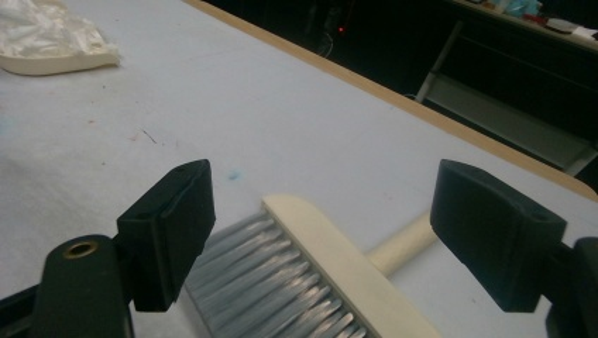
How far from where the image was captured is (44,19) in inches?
13.32

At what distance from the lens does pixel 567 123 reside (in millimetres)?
1337

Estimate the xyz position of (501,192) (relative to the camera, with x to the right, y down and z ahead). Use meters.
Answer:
(0.049, 0.006, 0.074)

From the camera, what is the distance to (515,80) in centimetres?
137.4

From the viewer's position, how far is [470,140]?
43.8 cm

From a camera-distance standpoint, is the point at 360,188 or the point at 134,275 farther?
the point at 360,188

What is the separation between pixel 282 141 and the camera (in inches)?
12.18

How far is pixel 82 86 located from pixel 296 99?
22.8 cm

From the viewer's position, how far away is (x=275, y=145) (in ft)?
0.988

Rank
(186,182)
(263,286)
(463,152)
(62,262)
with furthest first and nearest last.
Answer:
1. (463,152)
2. (263,286)
3. (186,182)
4. (62,262)

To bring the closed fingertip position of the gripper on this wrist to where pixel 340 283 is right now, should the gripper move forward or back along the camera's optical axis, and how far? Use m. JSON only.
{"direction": "forward", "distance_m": 0.076}

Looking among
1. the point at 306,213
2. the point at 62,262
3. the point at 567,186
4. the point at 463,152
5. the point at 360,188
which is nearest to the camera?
the point at 62,262

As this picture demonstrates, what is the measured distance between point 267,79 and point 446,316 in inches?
12.90

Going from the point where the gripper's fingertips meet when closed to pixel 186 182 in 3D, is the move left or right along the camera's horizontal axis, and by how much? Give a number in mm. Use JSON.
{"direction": "left", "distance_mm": 38}

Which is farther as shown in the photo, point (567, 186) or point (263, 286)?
point (567, 186)

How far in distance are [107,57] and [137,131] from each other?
0.130 m

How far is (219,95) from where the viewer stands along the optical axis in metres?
0.349

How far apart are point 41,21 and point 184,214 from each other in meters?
0.397

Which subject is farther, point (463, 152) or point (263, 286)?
point (463, 152)

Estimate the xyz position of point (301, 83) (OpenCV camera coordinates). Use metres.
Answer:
(0.004, -0.116, 0.418)

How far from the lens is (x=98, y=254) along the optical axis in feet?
0.199

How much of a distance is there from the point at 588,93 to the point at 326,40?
129.6 centimetres

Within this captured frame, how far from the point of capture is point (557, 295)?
6.3 cm

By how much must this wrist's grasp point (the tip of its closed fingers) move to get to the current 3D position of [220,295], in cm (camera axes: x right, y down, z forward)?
(-5.3, 6.6, 6.2)

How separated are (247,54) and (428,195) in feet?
1.057

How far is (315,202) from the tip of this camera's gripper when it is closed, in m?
0.143

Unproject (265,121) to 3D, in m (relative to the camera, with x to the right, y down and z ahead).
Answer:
(-0.035, -0.050, 0.329)
